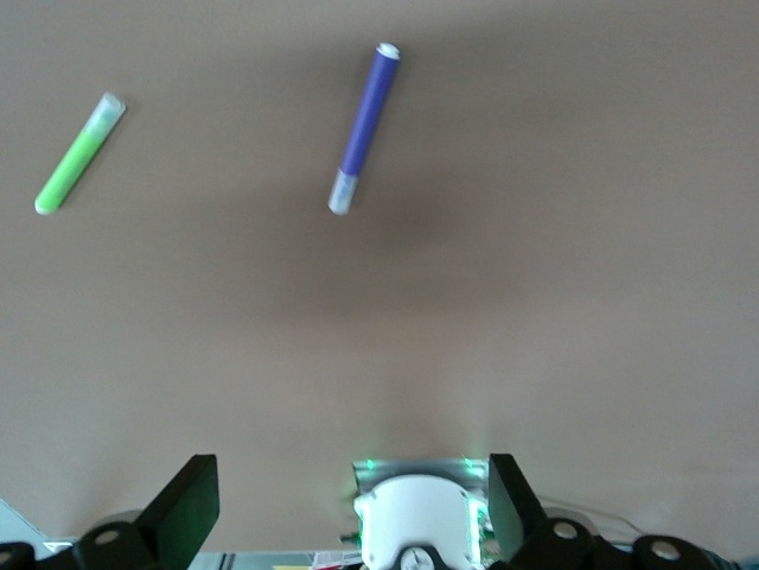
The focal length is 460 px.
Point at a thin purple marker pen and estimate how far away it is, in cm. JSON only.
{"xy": [388, 56], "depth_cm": 31.7}
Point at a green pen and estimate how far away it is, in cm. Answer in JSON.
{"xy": [109, 109], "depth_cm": 34.9}
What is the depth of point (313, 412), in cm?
55.5
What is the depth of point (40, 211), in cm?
39.8
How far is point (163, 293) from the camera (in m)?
0.457
